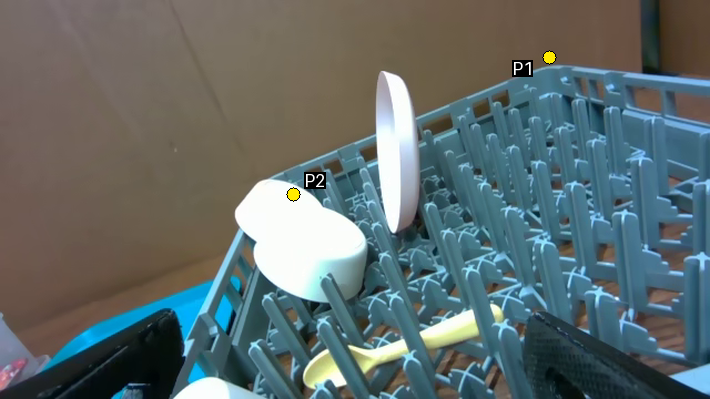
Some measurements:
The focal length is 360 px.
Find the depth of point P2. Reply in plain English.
Its depth is about 18.2in.
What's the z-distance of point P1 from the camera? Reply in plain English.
22.3in from the camera.
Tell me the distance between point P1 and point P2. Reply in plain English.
That's roughly 18.1in.
